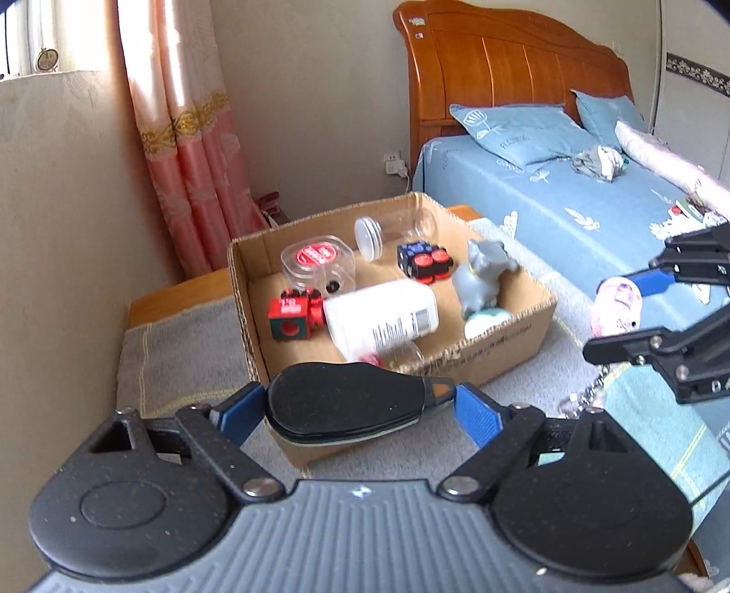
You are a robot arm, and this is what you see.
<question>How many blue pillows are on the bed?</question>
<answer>There are two blue pillows on the bed.</answer>
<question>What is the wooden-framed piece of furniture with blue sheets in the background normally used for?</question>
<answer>Sleeping</answer>
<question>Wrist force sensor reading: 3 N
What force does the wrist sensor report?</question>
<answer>The wrist sensor reports a force of 3 N.</answer>
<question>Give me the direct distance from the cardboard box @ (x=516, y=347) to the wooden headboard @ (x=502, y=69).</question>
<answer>Approximately 146.9 cm.</answer>
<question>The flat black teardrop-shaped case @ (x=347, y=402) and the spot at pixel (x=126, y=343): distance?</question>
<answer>Approximately 35.7 cm.</answer>
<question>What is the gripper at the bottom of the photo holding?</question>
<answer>A flat, glossy black object</answer>
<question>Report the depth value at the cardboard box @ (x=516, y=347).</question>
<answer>Approximately 26.5 cm.</answer>
